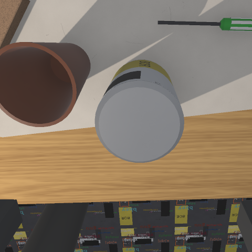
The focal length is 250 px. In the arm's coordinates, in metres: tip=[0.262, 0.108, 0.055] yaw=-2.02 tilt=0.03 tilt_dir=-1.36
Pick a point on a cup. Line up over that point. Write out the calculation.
Cup: pixel (37, 81)
Going straight down, the gripper lands at: (137, 123)
Error right in the image ~ -0.104 m
Error up in the image ~ 0.018 m
Image right, in the arm's axes = (cos(yaw), sin(yaw)) = (cos(-2.02), sin(-2.02)) = (-0.434, -0.901)
Image up, in the arm's axes = (-sin(yaw), cos(yaw)) = (0.901, -0.434)
Move = error right * image right + error up * image up = -0.104 * (-0.434, -0.901) + 0.018 * (0.901, -0.434) = (0.061, 0.086) m
Goal = tip + move = (0.262, 0.108) + (0.061, 0.086) = (0.323, 0.194) m
Length of the move = sqrt(0.061**2 + 0.086**2) = 0.105 m
Lined up before moving (within 0.02 m)? 0.105 >= 0.02, so no
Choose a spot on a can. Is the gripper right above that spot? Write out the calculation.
Can: pixel (139, 113)
Going straight down, the gripper lands at: (137, 123)
Error right in the image ~ 0.003 m
Error up in the image ~ 0.008 m
Image right, in the arm's axes = (cos(yaw), sin(yaw)) = (cos(-2.02), sin(-2.02)) = (-0.434, -0.901)
Image up, in the arm's axes = (-sin(yaw), cos(yaw)) = (0.901, -0.434)
Move = error right * image right + error up * image up = 0.003 * (-0.434, -0.901) + 0.008 * (0.901, -0.434) = (0.006, -0.006) m
Goal = tip + move = (0.262, 0.108) + (0.006, -0.006) = (0.268, 0.102) m
Length of the move = sqrt(0.006**2 + (-0.006)**2) = 0.008 m
Lined up (within 0.02 m)? 0.008 < 0.02, so yes
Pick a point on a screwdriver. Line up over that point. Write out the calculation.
Screwdriver: pixel (229, 24)
Going straight down, the gripper lands at: (137, 123)
Error right in the image ~ 0.095 m
Error up in the image ~ 0.072 m
Image right, in the arm's axes = (cos(yaw), sin(yaw)) = (cos(-2.02), sin(-2.02)) = (-0.434, -0.901)
Image up, in the arm's axes = (-sin(yaw), cos(yaw)) = (0.901, -0.434)
Move = error right * image right + error up * image up = 0.095 * (-0.434, -0.901) + 0.072 * (0.901, -0.434) = (0.024, -0.117) m
Goal = tip + move = (0.262, 0.108) + (0.024, -0.117) = (0.286, -0.009) m
Length of the move = sqrt(0.024**2 + (-0.117)**2) = 0.119 m
Lined up before moving (within 0.02 m)? 0.119 >= 0.02, so no
